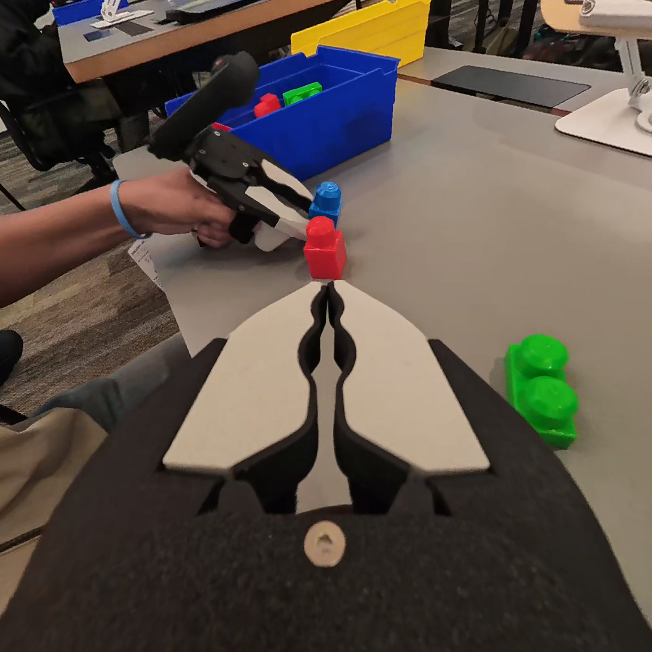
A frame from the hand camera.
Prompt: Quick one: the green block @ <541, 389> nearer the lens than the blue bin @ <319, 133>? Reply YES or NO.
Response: YES.

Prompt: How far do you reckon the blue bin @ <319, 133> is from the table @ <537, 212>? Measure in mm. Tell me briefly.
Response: I get 284 mm.

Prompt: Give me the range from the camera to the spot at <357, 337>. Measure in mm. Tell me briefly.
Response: 96 mm from the camera.

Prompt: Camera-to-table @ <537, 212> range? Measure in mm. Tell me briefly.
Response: Maybe 350 mm.

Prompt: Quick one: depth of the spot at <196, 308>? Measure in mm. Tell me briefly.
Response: Close to 353 mm.

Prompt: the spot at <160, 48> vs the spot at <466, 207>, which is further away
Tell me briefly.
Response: That would be the spot at <160, 48>.

